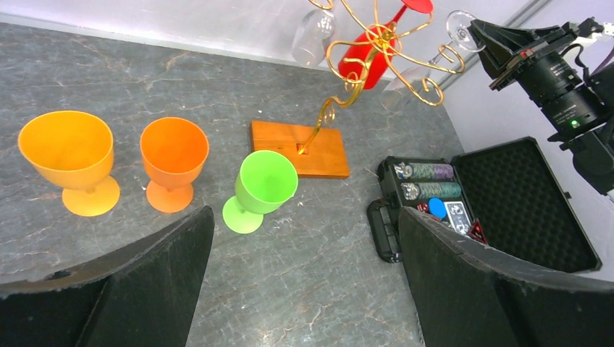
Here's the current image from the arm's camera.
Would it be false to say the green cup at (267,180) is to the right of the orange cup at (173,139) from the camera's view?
No.
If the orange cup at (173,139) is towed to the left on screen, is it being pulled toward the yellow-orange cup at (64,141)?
Yes.
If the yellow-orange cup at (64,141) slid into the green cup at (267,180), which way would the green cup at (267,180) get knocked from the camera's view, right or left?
Right.
